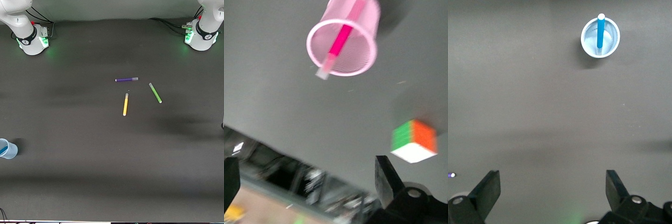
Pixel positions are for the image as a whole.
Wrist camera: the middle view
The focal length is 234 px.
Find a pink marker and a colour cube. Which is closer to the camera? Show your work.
Pink marker: pixel (340, 44), depth ≈ 31.9 cm
Colour cube: pixel (414, 141), depth ≈ 47.1 cm
Comparison: 31.9 < 47.1
Closer to the camera: pink marker
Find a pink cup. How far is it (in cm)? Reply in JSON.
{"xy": [367, 7], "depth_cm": 31.4}
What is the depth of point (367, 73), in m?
0.45
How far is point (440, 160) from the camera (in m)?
0.58
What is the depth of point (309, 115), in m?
0.59
